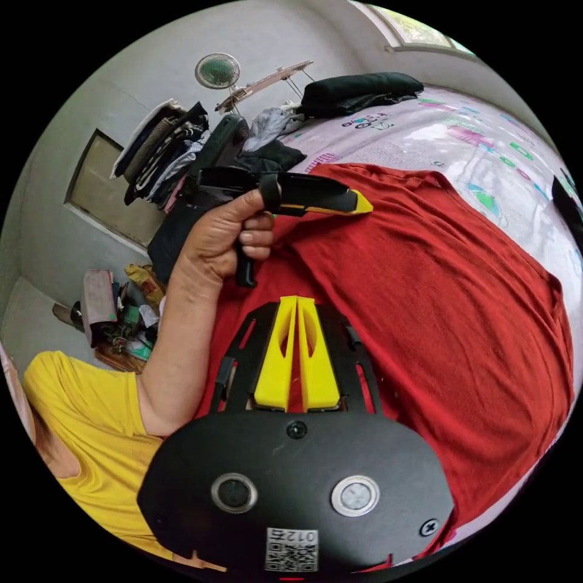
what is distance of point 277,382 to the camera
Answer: 65 mm.
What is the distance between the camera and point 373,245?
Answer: 192 mm.
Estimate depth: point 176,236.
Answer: 464 mm.
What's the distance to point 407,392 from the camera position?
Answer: 117 mm.
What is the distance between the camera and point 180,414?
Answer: 189 mm.
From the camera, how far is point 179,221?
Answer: 475 mm.
